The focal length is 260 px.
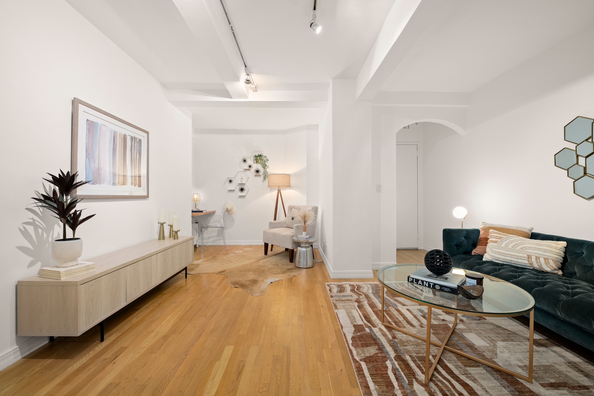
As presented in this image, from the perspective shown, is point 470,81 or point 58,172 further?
point 470,81

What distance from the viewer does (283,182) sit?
5562 millimetres

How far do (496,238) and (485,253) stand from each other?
0.68 feet

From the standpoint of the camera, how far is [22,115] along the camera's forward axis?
1.76 metres

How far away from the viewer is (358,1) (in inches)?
82.8

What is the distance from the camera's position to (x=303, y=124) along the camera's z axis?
5.54m

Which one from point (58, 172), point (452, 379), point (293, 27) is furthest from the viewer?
point (293, 27)

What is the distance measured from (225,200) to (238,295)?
11.0ft

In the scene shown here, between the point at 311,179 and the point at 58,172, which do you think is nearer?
the point at 58,172

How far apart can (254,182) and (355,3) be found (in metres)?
4.31

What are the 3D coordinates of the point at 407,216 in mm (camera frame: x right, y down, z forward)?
(2233, 368, 5207)

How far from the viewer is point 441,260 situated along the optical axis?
188 centimetres

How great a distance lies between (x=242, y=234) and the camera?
5.95 meters

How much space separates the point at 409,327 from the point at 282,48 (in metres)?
2.97

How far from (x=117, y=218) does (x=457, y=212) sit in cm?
426

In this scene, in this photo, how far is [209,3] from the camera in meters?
2.06

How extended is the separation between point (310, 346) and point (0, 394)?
70.8 inches

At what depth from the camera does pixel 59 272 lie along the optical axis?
1739 millimetres

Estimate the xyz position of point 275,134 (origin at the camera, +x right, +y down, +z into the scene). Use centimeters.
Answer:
(-49, -148, 600)

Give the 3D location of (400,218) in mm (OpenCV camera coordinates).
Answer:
(2095, 423, 5242)

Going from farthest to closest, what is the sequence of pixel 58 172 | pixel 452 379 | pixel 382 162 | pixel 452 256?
pixel 382 162, pixel 452 256, pixel 58 172, pixel 452 379

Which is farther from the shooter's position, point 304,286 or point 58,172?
point 304,286

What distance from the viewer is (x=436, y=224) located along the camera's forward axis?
4715 mm
